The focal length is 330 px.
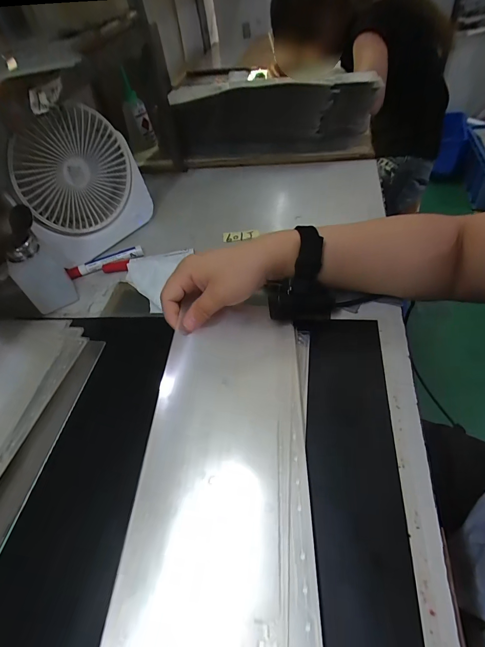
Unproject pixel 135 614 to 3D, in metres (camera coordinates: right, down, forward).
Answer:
(-0.071, 0.194, 0.221)

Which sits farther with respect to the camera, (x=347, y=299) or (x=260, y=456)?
(x=347, y=299)

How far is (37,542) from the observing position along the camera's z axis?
0.49m

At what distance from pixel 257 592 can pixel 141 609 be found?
0.259 feet

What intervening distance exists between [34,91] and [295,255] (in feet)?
0.99

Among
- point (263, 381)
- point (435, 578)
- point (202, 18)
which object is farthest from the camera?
point (202, 18)

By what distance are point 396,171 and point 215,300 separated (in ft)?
3.30

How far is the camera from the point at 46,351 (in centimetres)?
38.3

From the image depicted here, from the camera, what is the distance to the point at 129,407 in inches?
23.28

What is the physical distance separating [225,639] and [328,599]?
0.07 meters

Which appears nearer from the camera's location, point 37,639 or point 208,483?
point 208,483

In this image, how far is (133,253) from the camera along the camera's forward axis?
515 millimetres

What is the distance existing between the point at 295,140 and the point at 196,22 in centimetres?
89.2

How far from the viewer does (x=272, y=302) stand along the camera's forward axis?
1.221ft

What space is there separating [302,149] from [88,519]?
77.7 cm

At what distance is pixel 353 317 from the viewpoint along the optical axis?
1.267 feet

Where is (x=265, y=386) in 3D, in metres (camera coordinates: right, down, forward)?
(0.023, 0.063, 0.333)

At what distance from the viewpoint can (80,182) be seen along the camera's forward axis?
47.7 centimetres

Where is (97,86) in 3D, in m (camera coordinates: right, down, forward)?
(-0.315, -0.515, 0.720)

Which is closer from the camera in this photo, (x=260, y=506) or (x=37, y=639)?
(x=260, y=506)

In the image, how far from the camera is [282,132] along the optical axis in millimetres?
664

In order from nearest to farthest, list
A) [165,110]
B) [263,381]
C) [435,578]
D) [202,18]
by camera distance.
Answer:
[435,578] < [263,381] < [165,110] < [202,18]

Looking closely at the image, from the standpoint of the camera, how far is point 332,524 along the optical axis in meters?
0.25
